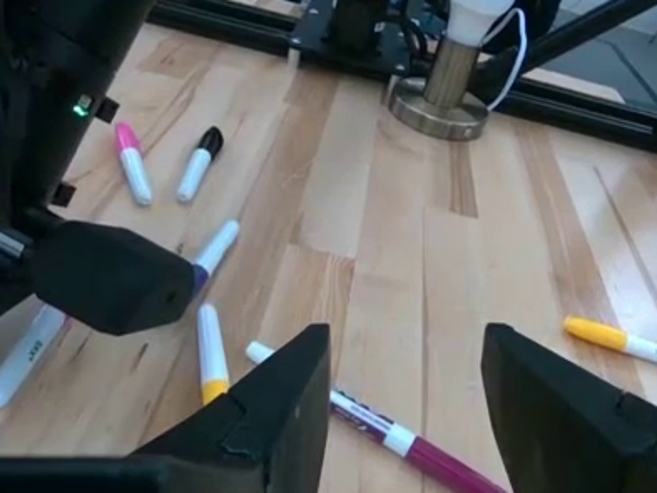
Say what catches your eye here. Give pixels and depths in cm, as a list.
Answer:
- purple marker (418, 443): 23.5 cm

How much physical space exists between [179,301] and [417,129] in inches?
13.18

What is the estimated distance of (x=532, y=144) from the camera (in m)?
0.529

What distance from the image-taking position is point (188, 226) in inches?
13.22

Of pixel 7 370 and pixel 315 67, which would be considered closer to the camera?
pixel 7 370

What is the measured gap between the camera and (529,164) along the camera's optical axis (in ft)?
1.612

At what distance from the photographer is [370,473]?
232 millimetres

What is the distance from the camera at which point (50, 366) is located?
246 millimetres

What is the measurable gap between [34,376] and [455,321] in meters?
0.216

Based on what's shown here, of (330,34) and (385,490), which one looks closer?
(385,490)

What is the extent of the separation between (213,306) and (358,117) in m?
0.275

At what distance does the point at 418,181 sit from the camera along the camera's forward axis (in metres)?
0.431

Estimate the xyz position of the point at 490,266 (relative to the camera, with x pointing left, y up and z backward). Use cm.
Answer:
(-11.1, -1.4, -36.2)

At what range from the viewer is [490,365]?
99mm

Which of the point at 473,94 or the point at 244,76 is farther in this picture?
the point at 473,94

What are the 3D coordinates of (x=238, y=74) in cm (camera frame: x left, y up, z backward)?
(8.4, 16.2, -51.7)

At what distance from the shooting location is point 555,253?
390mm

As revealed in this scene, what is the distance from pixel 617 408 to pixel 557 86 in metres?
0.632
